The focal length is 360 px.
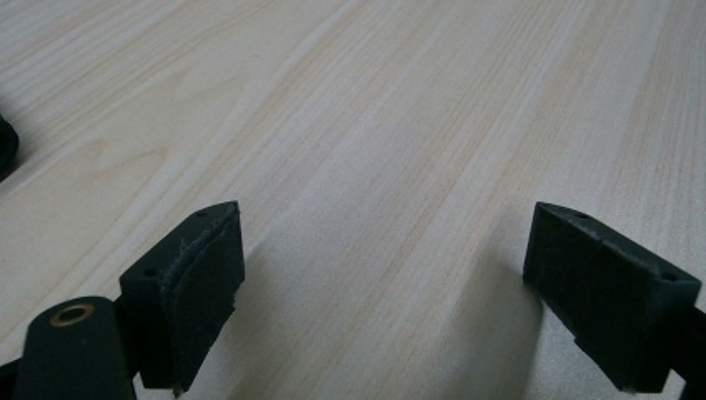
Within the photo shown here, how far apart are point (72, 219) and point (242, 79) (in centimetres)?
7.4

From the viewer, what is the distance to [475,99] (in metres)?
0.136

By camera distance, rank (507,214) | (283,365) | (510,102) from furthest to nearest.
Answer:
(510,102) > (507,214) > (283,365)

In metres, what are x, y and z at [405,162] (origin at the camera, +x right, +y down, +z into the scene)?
(0.018, -0.013, 0.122)

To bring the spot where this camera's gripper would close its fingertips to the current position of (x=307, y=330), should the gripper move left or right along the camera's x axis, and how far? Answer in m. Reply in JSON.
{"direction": "left", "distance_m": 0.022}

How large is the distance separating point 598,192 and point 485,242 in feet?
0.144

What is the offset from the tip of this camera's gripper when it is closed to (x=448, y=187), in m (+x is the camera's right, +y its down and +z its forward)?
(0.021, -0.012, 0.004)

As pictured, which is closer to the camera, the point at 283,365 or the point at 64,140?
the point at 283,365

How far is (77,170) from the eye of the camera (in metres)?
0.119

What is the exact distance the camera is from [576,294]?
7.5cm

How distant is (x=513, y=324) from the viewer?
0.098 meters

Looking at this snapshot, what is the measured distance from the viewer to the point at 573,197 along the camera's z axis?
0.116 meters

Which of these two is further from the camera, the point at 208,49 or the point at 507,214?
the point at 208,49

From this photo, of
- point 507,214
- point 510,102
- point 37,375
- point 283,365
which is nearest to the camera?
point 37,375

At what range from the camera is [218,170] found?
0.392 ft

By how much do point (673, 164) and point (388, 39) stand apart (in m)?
0.113

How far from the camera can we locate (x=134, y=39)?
0.150 meters

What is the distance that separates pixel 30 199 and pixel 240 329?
0.082m

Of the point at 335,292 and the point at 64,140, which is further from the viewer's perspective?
the point at 64,140

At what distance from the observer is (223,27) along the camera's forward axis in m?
0.154

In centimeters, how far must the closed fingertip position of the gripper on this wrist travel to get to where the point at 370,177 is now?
1.6

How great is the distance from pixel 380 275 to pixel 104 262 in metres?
0.080

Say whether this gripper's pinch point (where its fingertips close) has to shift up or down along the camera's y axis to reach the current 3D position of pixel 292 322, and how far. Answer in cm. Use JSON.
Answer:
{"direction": "down", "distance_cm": 2.5}

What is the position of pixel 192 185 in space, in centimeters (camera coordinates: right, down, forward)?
(-5.2, -0.5, 11.7)

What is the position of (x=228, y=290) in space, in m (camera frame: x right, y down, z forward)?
(-0.028, 0.020, 0.081)

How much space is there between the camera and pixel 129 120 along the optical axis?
0.424 ft

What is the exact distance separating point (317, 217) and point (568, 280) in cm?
6.8
